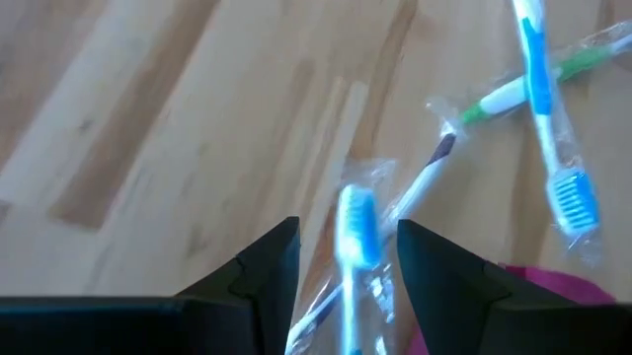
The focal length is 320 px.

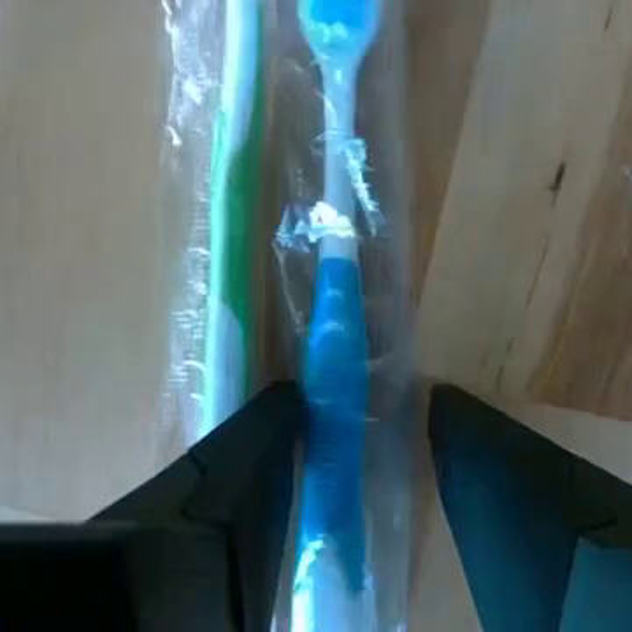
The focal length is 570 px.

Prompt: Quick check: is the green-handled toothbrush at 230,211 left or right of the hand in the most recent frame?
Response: left

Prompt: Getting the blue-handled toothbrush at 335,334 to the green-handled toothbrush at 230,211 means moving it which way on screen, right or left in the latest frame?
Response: left

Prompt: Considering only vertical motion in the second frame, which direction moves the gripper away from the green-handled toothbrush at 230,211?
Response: down

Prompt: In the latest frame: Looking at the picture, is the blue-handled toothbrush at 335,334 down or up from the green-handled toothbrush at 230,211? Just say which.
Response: down

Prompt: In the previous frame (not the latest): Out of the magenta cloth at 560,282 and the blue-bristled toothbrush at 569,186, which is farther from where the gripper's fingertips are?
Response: the magenta cloth

